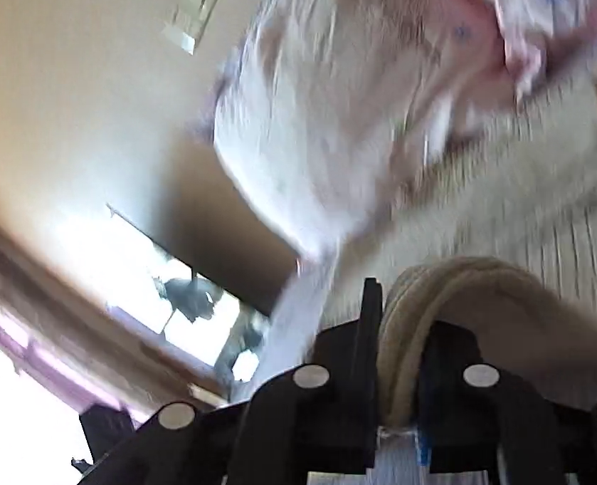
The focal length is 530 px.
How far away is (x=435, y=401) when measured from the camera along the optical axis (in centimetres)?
7.5

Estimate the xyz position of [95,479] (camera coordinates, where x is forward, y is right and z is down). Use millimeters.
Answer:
(64, -30, 33)

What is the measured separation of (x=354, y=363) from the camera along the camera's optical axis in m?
0.085

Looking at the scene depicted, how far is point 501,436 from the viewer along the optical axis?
0.063m

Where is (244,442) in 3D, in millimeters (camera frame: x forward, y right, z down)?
(66, -8, 27)

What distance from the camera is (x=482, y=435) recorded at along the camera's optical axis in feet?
0.223

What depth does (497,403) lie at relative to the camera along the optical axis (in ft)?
0.226

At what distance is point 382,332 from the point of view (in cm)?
9.1

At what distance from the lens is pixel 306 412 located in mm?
75

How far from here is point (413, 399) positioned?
0.084 metres

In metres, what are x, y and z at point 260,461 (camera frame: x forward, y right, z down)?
(0.063, -0.006, 0.028)

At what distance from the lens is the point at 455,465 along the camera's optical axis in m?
0.069
